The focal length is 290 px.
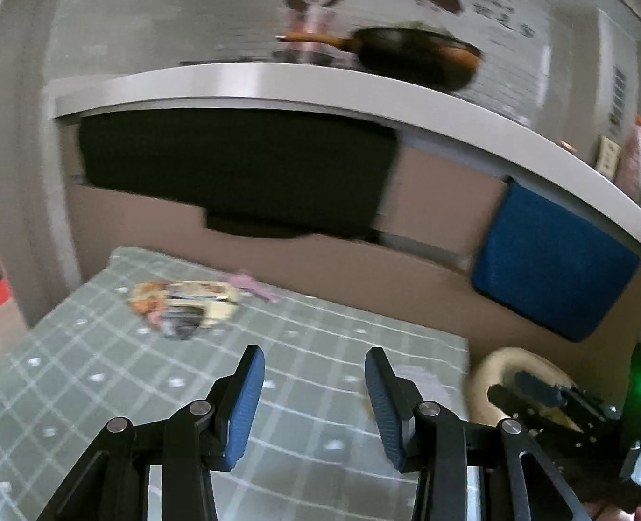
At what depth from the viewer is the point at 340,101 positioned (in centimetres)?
32.0

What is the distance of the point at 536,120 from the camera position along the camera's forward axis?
0.46 metres

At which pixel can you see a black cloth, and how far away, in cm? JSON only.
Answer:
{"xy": [237, 167], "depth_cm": 39.7}

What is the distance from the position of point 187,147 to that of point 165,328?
0.28 metres

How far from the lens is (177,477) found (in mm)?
44

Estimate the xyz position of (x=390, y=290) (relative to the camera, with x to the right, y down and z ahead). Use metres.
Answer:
(0.111, 0.047, 0.447)

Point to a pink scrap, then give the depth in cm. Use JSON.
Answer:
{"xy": [251, 284], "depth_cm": 46.8}

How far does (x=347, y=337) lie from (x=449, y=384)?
6.51 inches

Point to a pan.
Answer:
(415,53)

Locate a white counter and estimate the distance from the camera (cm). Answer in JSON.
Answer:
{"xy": [265, 83], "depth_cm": 32.5}

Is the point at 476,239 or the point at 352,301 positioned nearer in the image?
the point at 476,239

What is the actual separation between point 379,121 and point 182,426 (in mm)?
388

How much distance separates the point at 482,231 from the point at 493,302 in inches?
5.08

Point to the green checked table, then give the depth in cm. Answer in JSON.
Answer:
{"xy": [93, 373], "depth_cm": 24.1}

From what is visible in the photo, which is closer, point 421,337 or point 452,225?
point 452,225

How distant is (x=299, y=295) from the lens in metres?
0.47

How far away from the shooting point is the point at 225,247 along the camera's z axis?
0.48m

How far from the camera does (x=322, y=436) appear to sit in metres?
0.26

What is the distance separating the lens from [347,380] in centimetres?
33.3

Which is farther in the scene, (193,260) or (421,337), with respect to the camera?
(193,260)

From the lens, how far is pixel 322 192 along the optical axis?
1.269 ft

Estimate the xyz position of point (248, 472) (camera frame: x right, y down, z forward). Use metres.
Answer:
(-0.065, 0.194, 0.205)
